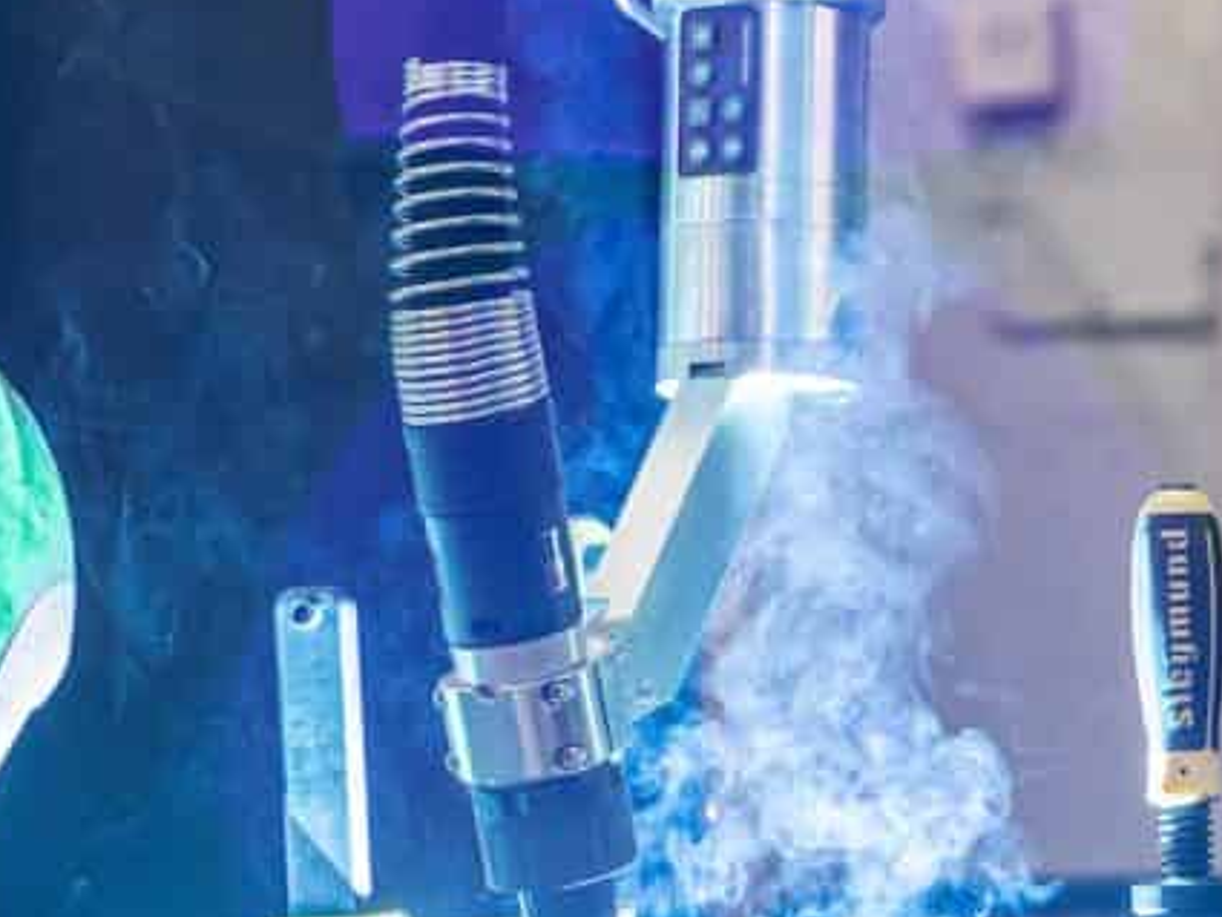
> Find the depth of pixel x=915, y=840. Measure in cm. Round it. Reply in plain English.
The z-distance from the camera to pixel x=915, y=840 is 310 centimetres.
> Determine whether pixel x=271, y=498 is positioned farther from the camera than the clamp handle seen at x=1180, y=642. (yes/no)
yes
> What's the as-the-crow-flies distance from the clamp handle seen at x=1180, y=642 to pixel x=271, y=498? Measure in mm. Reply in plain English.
As the crow flies, the clamp handle seen at x=1180, y=642 to pixel x=271, y=498 is 1142 millimetres.
